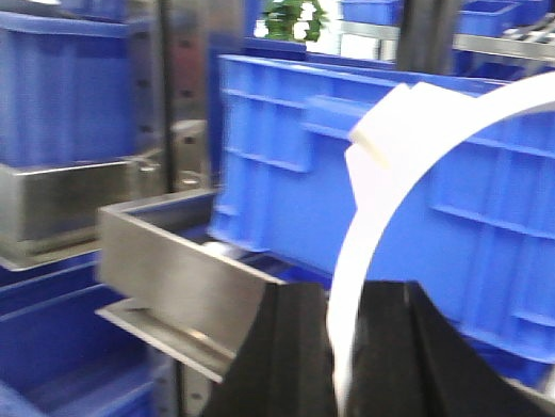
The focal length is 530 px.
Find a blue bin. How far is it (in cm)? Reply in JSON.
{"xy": [65, 67], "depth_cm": 56.8}
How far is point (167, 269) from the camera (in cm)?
46.3
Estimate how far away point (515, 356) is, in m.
0.387
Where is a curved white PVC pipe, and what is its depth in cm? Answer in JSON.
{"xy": [412, 128], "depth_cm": 12.5}
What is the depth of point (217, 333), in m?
0.448
